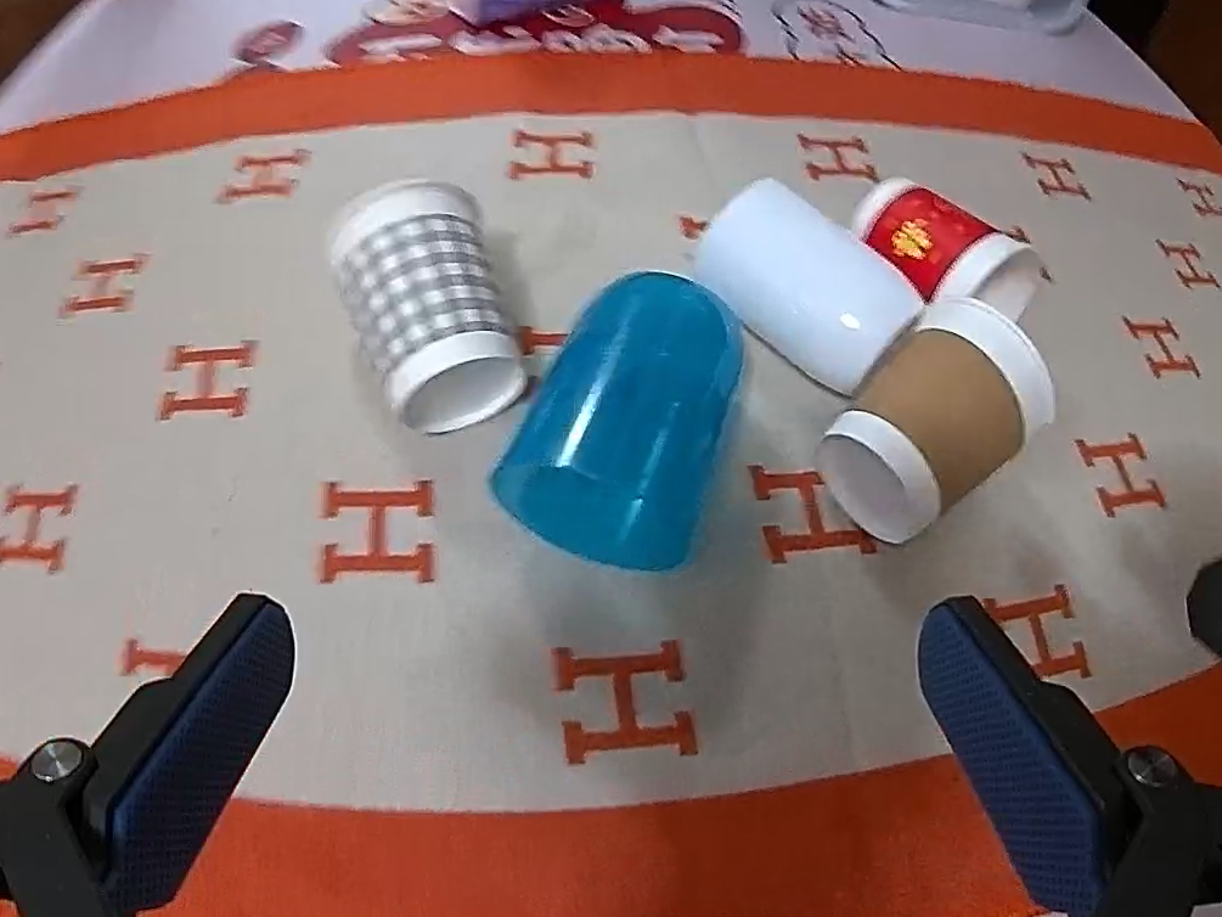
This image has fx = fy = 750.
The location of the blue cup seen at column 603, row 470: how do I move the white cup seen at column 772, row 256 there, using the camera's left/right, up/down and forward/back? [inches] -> left by 2.8, down by 3.2, back by 2.4
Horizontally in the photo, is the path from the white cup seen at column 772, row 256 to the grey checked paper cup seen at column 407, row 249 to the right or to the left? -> left
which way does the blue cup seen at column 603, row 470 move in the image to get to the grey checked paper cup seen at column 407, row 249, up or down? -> up
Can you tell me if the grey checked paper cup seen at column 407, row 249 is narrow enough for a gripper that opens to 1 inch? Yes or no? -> No.
